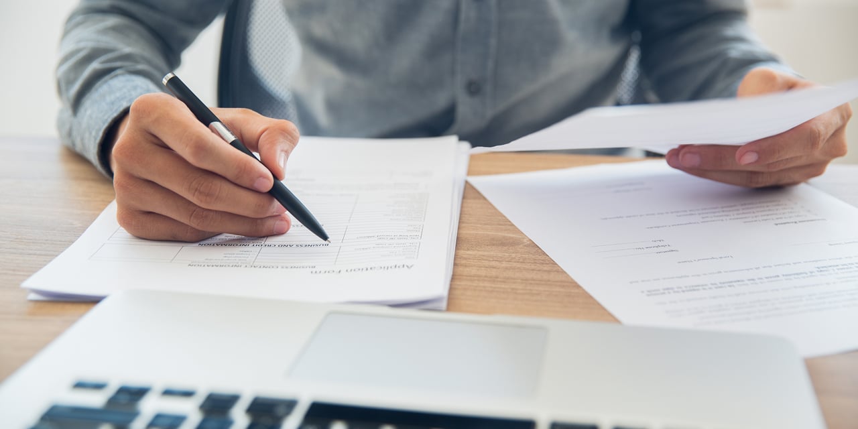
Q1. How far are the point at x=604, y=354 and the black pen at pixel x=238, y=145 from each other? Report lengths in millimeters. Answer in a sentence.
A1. The segment joining the point at x=604, y=354 and the black pen at pixel x=238, y=145 has a length of 222 millimeters.

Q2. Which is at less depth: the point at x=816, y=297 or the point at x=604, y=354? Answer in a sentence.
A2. Between the point at x=816, y=297 and the point at x=604, y=354, the one closer to the camera is the point at x=604, y=354.

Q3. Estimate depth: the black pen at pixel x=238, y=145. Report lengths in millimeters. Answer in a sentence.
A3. Seen from the camera, the black pen at pixel x=238, y=145 lies at a depth of 462 millimeters.

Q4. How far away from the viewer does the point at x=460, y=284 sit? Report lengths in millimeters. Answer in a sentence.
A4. Measured from the camera, the point at x=460, y=284 is 424 millimeters away.

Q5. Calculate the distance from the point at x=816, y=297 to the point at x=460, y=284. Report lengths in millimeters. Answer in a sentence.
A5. The point at x=816, y=297 and the point at x=460, y=284 are 164 millimeters apart.

